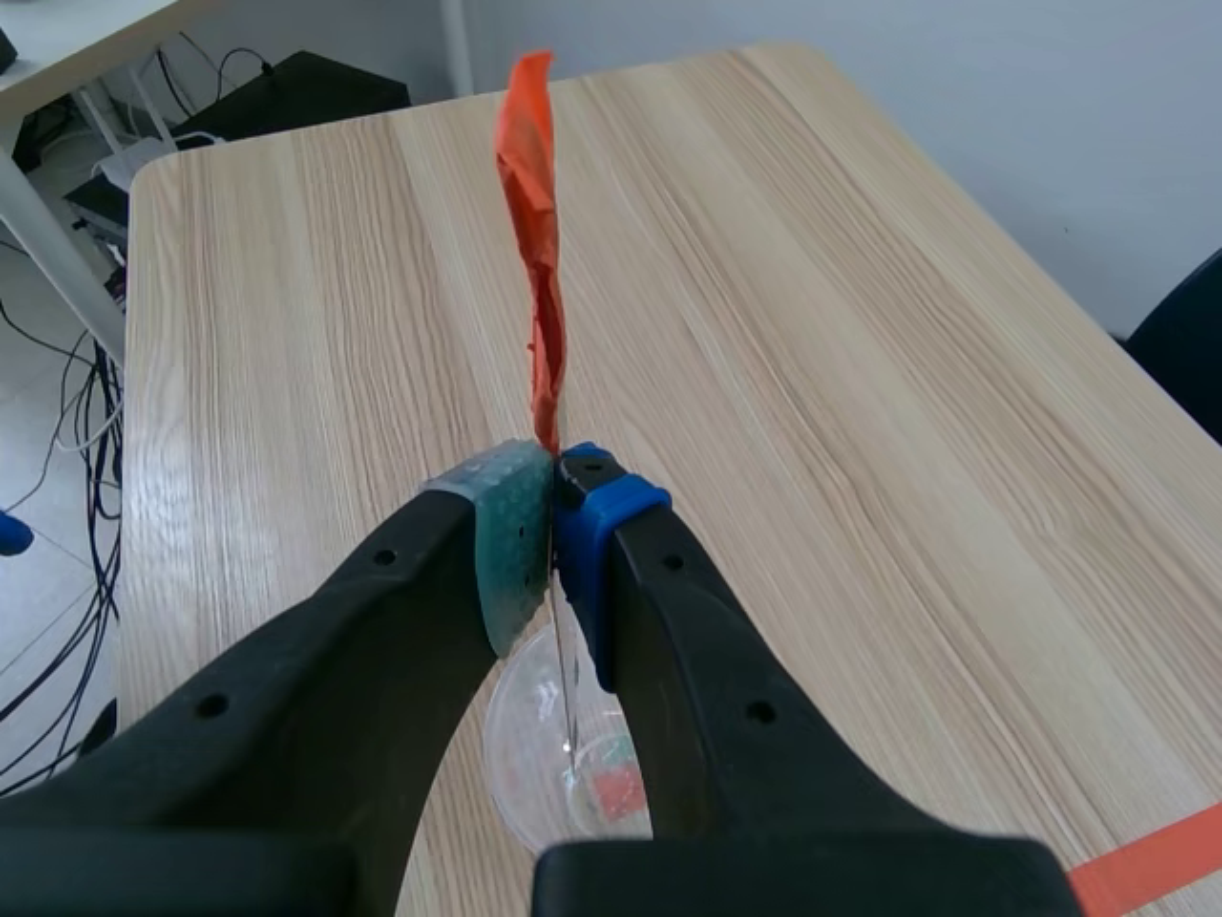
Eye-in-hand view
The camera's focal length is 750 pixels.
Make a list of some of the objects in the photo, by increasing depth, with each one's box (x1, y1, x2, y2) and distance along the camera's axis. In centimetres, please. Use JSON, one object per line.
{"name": "red tape strip", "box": [1067, 804, 1222, 917], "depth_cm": 30.4}
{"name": "black cable", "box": [94, 346, 122, 522], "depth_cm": 106.5}
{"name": "black cable", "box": [48, 344, 122, 779], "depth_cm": 115.4}

